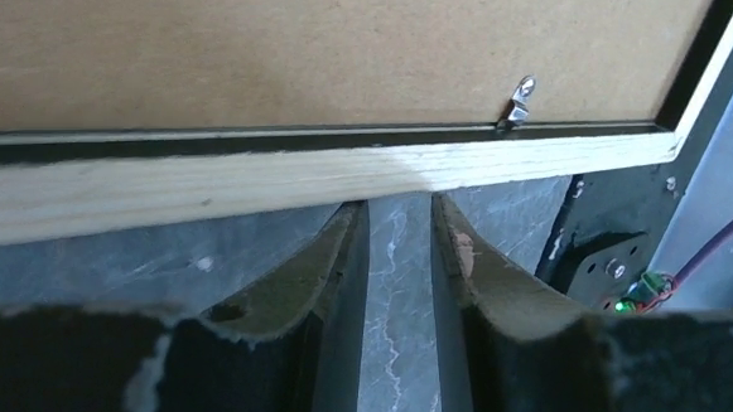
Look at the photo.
**Question:** How far do the arm's fingertips sit from the metal clip?
**Answer:** Around 54 mm

